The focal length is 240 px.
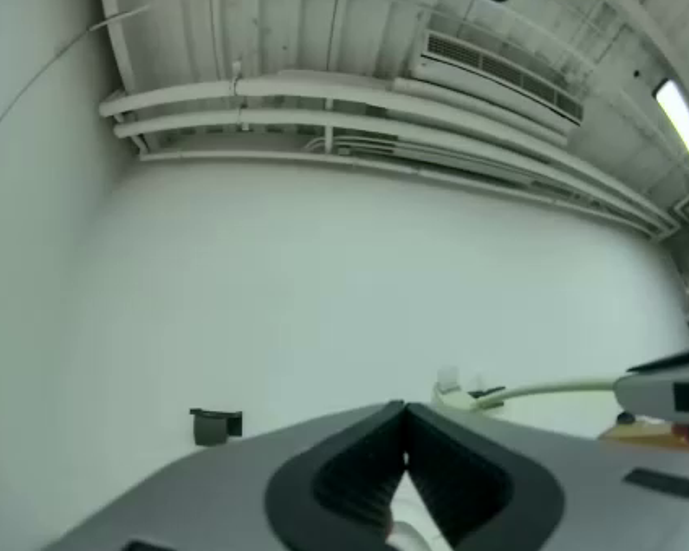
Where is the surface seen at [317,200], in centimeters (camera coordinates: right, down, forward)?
(-15.7, -42.0, 137.7)

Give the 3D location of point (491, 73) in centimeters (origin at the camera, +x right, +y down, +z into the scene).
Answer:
(74.6, -116.0, 99.2)

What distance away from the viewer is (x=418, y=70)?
105.2cm

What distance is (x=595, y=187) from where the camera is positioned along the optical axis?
1344mm

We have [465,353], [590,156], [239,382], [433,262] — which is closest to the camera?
[239,382]

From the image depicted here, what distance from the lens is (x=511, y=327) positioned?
1.09 m

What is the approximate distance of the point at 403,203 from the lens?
1.42m

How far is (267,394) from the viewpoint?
906 mm

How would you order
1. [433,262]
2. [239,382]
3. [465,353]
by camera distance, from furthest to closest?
[433,262] → [465,353] → [239,382]

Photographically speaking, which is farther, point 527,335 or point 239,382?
point 527,335

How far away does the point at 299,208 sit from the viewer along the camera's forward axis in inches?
52.67

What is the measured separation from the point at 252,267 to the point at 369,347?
65.3cm

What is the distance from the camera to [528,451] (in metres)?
0.05

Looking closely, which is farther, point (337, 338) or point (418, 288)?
point (418, 288)

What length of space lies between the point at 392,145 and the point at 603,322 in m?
1.98

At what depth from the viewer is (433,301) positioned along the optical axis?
1135mm

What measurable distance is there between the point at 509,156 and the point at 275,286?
160.9 cm

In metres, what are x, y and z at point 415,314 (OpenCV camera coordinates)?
(0.329, 0.184, 1.100)

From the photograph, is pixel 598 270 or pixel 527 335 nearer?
pixel 527 335

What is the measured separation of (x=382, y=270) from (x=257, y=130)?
4.424ft

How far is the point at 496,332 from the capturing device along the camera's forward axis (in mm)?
1076

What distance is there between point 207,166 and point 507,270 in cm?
198.1

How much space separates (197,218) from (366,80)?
118.4 centimetres
